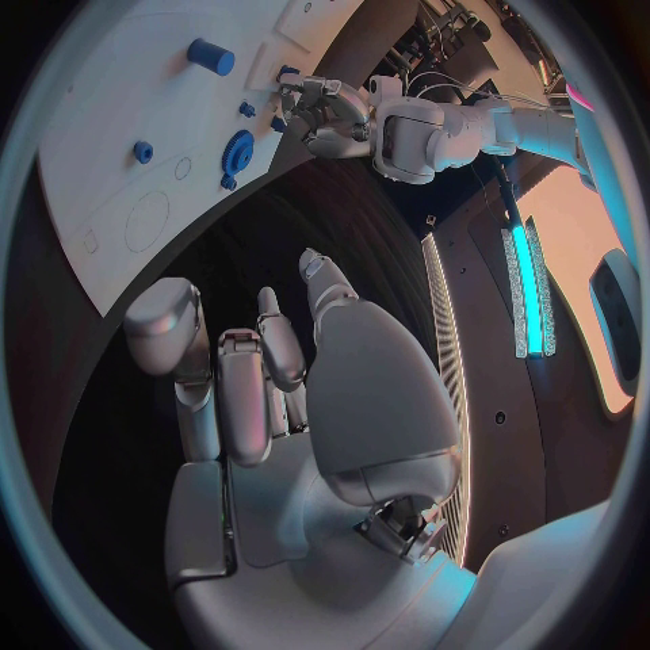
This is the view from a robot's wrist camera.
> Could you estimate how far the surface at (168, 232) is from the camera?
17.8 centimetres
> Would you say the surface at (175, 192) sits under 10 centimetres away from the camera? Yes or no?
no
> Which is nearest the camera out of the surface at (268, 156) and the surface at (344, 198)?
the surface at (268, 156)
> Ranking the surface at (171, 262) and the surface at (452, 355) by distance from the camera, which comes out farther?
the surface at (452, 355)
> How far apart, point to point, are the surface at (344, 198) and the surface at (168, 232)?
138.7 centimetres
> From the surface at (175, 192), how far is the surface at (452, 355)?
176.3 centimetres
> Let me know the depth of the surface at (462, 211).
198.8 centimetres
